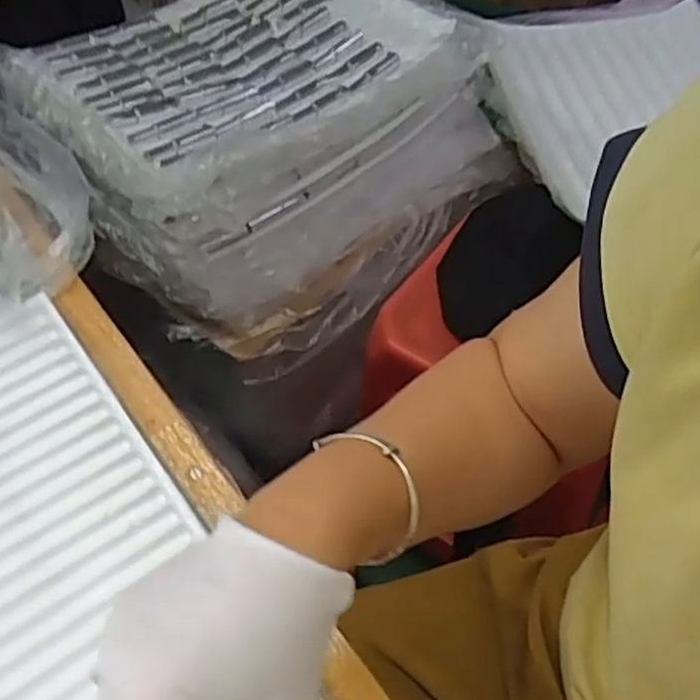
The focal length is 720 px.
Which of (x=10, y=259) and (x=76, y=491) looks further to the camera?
(x=10, y=259)

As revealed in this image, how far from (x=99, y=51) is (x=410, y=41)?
35.6 centimetres

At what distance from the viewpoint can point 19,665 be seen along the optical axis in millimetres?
414

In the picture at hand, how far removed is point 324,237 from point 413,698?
0.547 m

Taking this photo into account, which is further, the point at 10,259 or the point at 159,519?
the point at 10,259

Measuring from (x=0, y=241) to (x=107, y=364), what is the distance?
13.8cm

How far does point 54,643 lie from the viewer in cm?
41.9

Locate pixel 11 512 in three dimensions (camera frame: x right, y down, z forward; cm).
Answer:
(-21.8, 10.7, 47.7)

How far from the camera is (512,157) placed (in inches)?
39.79

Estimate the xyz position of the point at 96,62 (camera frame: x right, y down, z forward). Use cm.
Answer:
(-28.1, -31.6, 88.9)

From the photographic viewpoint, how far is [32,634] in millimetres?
425

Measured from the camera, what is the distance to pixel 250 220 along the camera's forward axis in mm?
819

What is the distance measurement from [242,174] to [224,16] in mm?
302

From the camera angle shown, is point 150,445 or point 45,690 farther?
point 150,445

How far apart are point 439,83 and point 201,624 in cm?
78.0

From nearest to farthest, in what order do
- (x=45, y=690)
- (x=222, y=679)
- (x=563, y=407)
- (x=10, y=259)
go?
(x=222, y=679) → (x=563, y=407) → (x=45, y=690) → (x=10, y=259)

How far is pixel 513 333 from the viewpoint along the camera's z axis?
39.4 cm

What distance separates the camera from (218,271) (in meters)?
0.797

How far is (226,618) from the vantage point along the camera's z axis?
0.786 ft

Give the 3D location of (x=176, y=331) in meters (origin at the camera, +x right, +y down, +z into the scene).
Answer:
(-0.196, -0.018, 0.856)

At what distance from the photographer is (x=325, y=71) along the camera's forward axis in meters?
0.885

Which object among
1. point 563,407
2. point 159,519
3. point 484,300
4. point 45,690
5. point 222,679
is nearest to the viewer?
point 222,679

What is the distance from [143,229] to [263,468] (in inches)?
14.77
